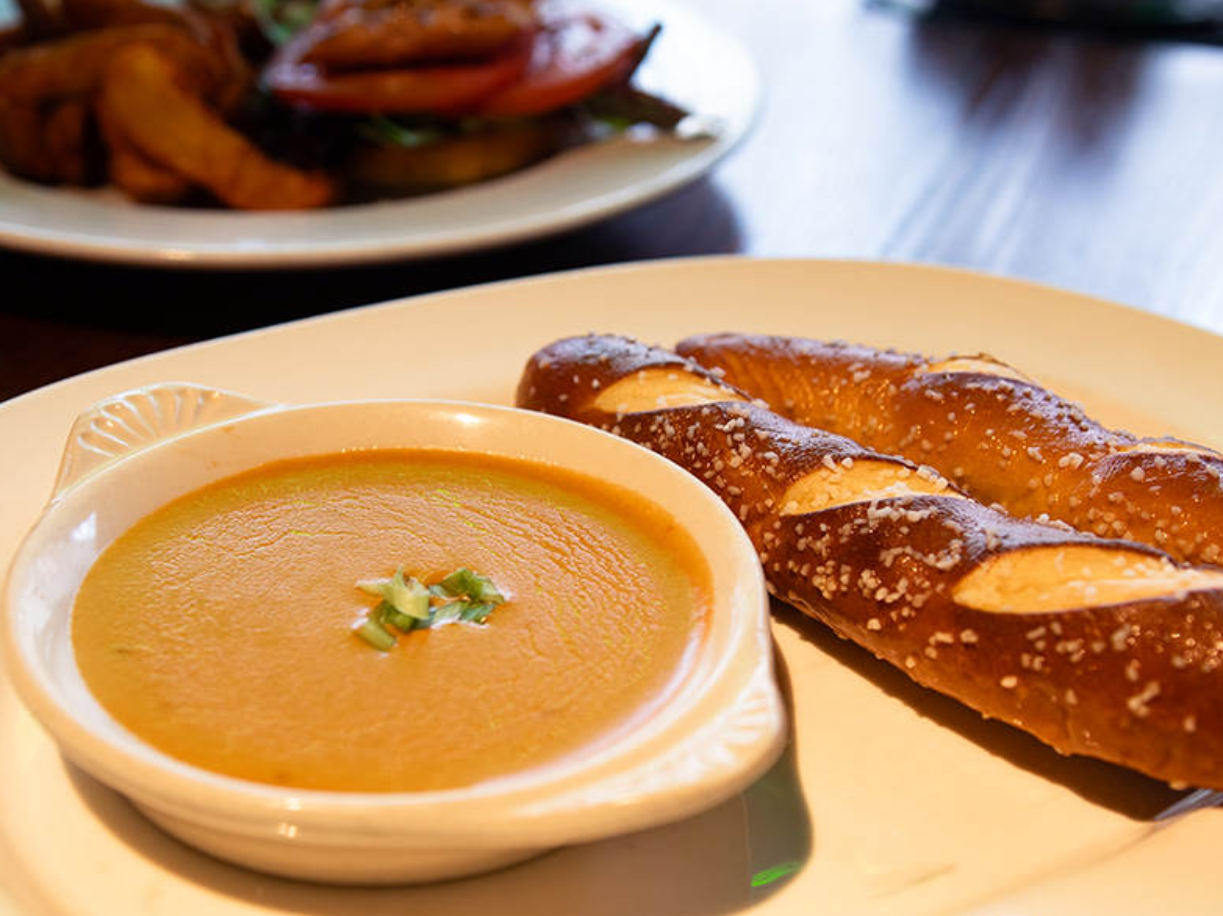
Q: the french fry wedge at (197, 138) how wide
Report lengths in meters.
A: 0.019 m.
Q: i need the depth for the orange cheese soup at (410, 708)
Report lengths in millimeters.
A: 267 mm.
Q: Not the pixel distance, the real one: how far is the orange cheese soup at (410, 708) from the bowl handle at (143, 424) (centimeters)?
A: 8.8 cm.
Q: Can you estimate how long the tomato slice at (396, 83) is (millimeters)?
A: 70 mm.
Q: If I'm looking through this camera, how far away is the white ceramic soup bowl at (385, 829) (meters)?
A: 0.240 m.
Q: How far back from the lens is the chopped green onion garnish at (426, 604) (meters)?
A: 0.283 m.
